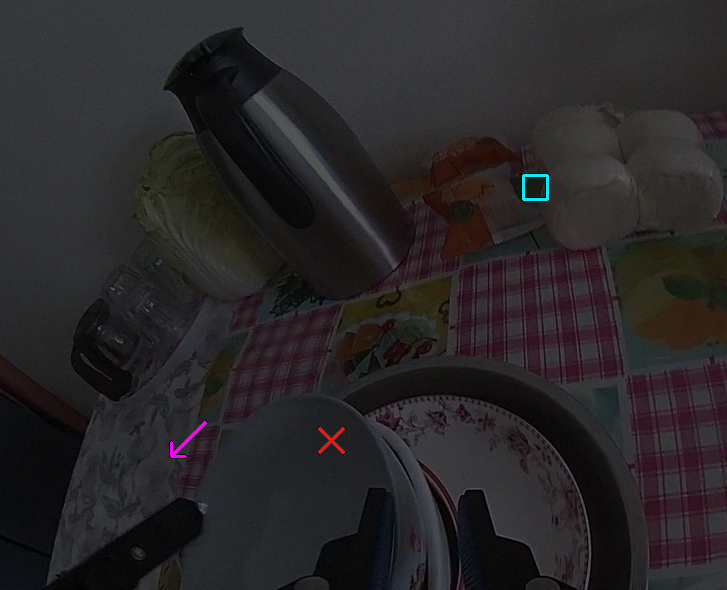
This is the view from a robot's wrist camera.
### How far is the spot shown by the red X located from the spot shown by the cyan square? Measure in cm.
It comes to 33.5 cm.

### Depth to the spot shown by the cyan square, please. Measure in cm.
Around 39.7 cm.

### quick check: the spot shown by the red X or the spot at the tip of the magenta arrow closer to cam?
Closer: the spot shown by the red X

